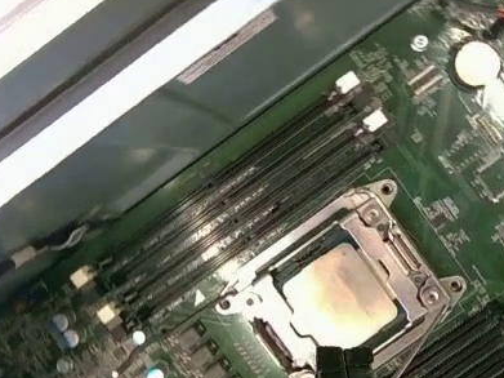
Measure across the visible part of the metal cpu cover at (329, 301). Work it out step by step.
Physical size ≈ 8.2 cm
Opposite edges: (267, 345), (412, 245)
Size in pixels = √((412 - 267)² + (345 - 245)²) = 176 px
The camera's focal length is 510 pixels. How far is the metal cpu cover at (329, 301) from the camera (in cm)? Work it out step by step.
Depth = focal length · physical size / size in pixels = 510 · 8.2 / 176 = 23.8 cm
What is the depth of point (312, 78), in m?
0.238
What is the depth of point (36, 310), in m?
0.245
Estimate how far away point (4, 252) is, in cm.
18.2
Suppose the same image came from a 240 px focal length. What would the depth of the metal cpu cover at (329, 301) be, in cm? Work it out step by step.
Depth = focal length · physical size / size in pixels = 240 · 8.2 / 176 = 11.2 cm
